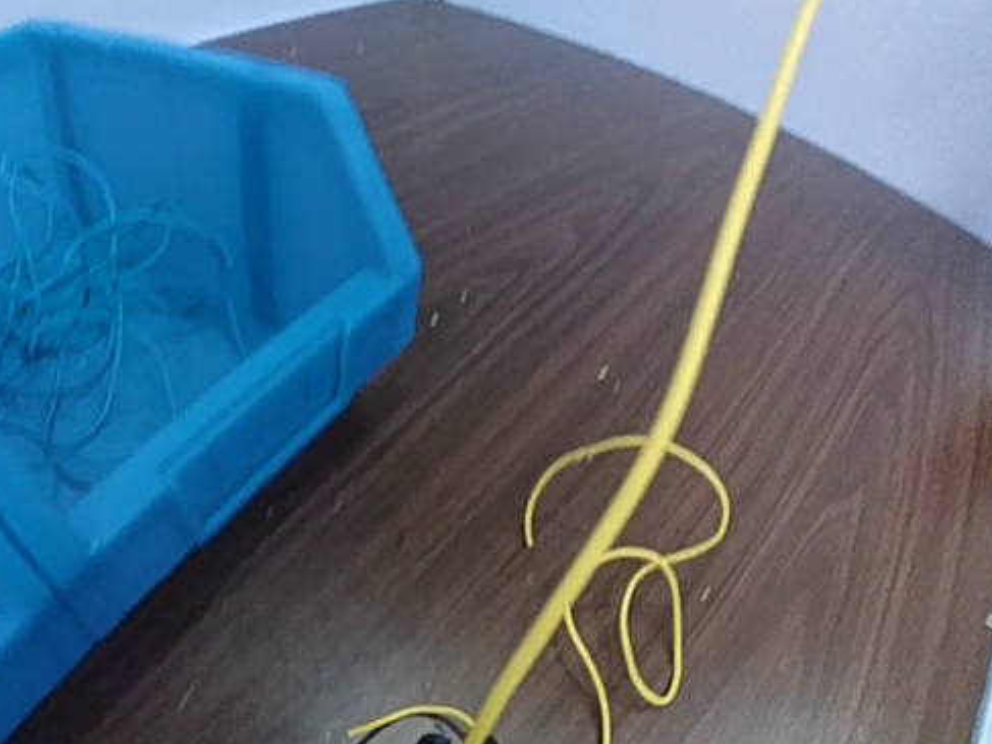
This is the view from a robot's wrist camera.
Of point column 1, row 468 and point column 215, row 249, point column 215, row 249 is lower.
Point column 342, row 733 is 0.0 inches above the table.
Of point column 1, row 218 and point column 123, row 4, point column 123, row 4 is higher.
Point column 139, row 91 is 3.7 inches above the table.
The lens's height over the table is 7.4 inches.
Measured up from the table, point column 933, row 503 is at 0.0 inches.
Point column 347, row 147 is 3.8 inches above the table.
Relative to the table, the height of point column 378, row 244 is 2.6 inches.
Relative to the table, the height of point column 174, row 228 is 1.4 inches.
